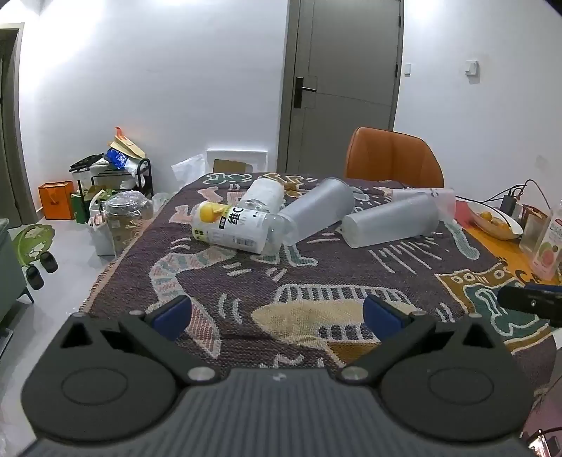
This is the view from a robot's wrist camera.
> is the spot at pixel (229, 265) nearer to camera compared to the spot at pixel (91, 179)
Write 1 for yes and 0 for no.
1
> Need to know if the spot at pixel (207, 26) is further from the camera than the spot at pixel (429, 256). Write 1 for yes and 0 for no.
1
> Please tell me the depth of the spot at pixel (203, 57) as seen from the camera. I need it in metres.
1.48
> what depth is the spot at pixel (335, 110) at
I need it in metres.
1.73
